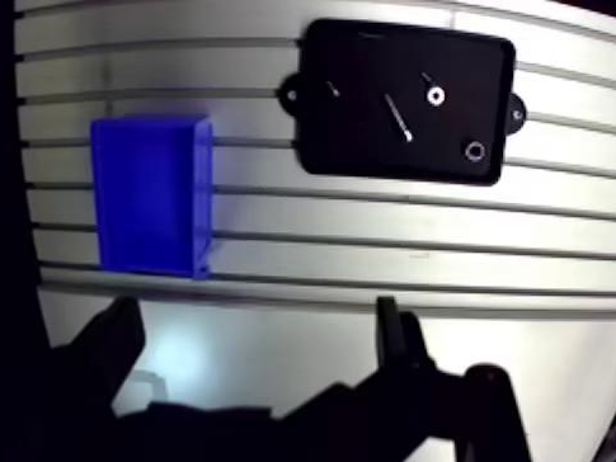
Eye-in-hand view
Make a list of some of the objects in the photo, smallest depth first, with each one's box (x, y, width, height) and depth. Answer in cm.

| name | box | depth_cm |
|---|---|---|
| metal washer | [427, 86, 19, 21] | 44.8 |
| black plastic tray | [278, 19, 248, 166] | 45.0 |
| blue plastic bin | [91, 117, 121, 162] | 47.5 |

